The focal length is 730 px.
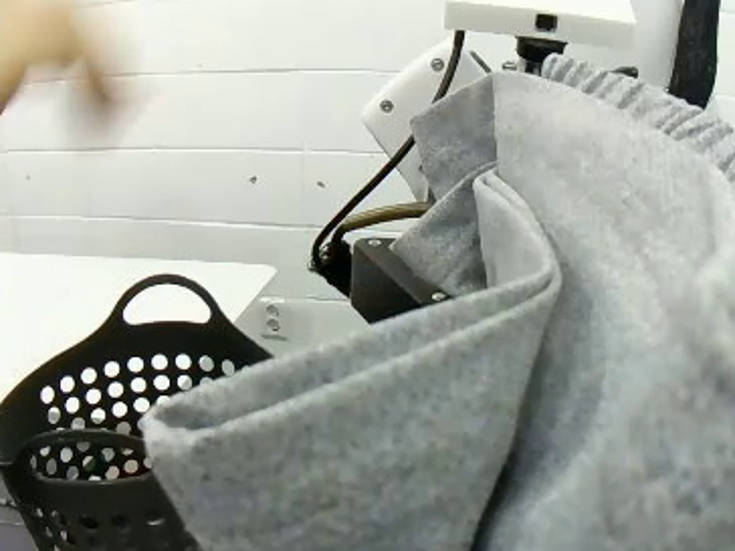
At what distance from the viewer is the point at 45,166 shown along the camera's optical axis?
1903 millimetres

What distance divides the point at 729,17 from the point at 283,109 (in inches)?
43.39

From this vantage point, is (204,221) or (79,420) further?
(204,221)

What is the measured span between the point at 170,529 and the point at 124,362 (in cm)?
20.1

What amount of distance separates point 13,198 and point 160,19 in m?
0.700

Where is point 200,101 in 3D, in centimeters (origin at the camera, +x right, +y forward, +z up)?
(-41.4, 176.5, 43.8)

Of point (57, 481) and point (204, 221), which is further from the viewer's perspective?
point (204, 221)

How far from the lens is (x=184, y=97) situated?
1.768 metres

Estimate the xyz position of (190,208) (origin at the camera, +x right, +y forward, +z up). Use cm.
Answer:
(-45.6, 185.2, 17.6)

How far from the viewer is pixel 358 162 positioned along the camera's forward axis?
5.709 feet

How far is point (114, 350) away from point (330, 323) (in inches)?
49.95

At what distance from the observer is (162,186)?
184.9cm

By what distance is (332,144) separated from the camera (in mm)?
1739

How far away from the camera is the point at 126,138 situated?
183.0 centimetres

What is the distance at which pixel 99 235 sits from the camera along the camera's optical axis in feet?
6.341

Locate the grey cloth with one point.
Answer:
[566, 443]

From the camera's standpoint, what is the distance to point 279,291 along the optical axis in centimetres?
187.4
